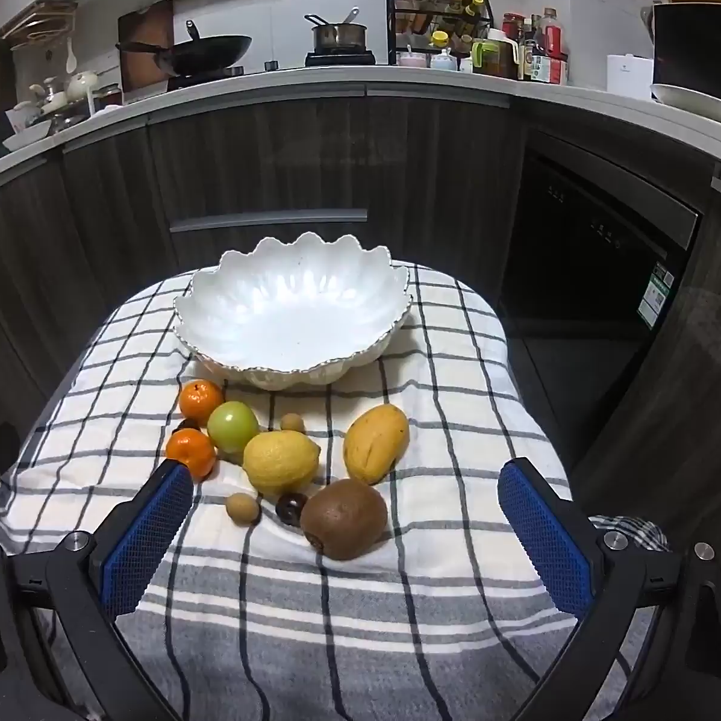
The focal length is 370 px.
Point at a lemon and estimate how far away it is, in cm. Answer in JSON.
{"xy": [280, 461], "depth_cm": 28.2}
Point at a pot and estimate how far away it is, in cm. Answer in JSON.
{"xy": [330, 37], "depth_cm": 80.2}
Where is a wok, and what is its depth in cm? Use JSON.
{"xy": [213, 53], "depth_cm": 80.1}
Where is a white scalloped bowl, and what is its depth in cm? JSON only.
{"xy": [303, 311], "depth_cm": 50.1}
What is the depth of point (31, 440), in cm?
33.6
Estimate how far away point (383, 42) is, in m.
1.009
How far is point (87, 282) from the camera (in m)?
1.092
